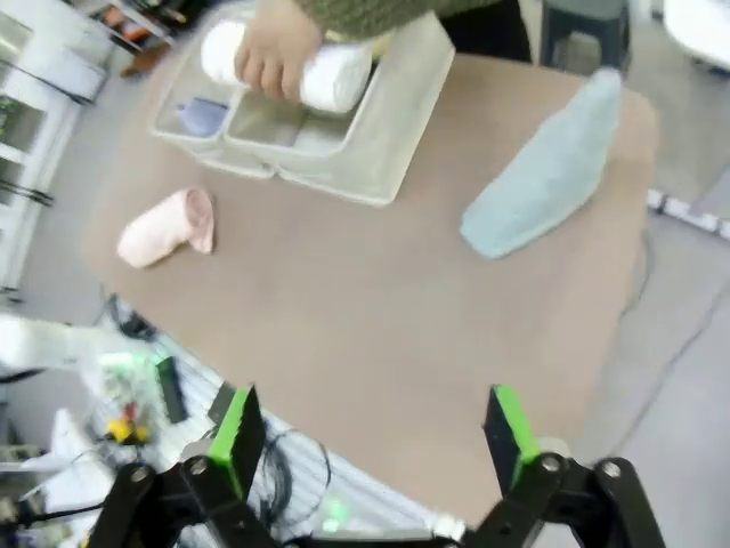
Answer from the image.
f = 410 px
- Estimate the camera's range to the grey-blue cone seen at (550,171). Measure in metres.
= 0.355
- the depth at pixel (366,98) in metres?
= 0.425
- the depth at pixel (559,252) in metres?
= 0.451
